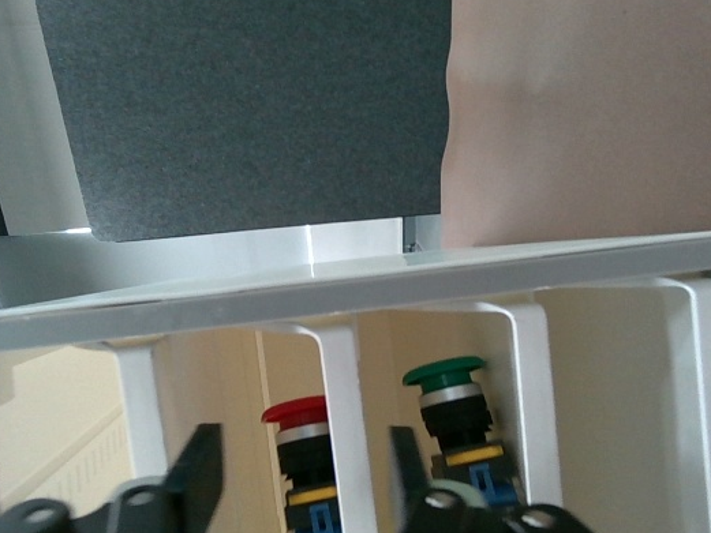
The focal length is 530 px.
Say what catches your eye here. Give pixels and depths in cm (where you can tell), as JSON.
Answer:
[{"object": "drawer", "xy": [236, 389]}, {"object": "red button", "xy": [295, 465], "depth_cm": 22.7}, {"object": "green-capped button", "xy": [449, 417], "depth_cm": 22.9}]

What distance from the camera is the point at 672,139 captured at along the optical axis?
9.42 inches

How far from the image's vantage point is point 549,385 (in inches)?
7.31

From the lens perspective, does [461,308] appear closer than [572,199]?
Yes

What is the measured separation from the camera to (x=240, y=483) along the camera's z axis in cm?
30.6

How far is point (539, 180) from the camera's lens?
371 millimetres

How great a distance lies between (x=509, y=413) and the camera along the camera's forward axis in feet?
0.678

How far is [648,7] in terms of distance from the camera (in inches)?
9.71

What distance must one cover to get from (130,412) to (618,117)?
266mm

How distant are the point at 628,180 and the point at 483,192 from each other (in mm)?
210

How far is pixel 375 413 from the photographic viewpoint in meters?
0.224

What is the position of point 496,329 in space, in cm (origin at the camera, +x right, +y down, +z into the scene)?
(5.4, 2.4, 20.5)

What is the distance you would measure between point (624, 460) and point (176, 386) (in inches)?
8.30

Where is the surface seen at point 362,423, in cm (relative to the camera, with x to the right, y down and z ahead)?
(0.2, 5.4, 18.1)

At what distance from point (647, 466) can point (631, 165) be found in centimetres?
14.4

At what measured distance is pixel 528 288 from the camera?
0.573 feet

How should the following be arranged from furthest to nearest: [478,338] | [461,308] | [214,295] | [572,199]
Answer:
[572,199] > [478,338] > [461,308] > [214,295]

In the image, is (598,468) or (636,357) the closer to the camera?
(636,357)
